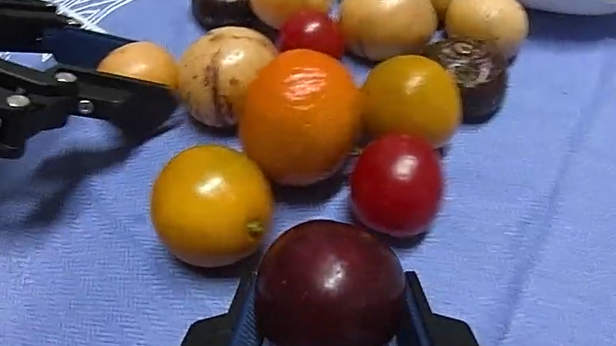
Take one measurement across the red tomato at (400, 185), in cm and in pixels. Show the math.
Real size ≈ 2.9 cm
Opposite edges: (351, 175), (443, 194)
Apparent size = sqrt((443 - 351)^2 + (194 - 175)^2) = 94 px
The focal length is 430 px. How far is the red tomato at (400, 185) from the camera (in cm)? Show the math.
Distance from the camera = focal length * real size / apparent size = 430 * 2.9 / 94 = 13.3 cm
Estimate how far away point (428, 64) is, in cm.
14.5
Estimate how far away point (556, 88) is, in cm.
18.6
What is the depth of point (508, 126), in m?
0.171
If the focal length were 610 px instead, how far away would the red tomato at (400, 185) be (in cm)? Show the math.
Distance from the camera = focal length * real size / apparent size = 610 * 2.9 / 94 = 18.8 cm
